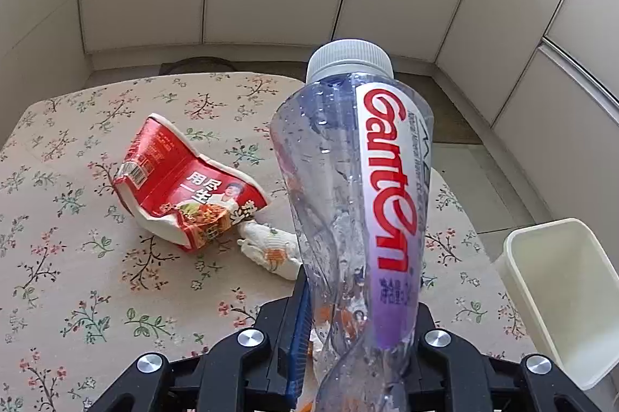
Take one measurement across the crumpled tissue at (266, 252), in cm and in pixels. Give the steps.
Actual size ~ 3.4 cm
Endpoints: (262, 267), (275, 228)
Apparent size = sqrt((275 - 262)**2 + (267 - 228)**2) = 41 px
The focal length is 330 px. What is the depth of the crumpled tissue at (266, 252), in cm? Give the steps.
Distance from the camera = focal length * actual size / apparent size = 330 * 3.4 / 41 = 27.4 cm
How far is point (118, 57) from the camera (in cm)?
79.4
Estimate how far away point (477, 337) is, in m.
0.277
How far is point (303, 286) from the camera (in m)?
0.100
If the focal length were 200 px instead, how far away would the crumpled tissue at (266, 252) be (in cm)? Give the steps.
Distance from the camera = focal length * actual size / apparent size = 200 * 3.4 / 41 = 16.6 cm
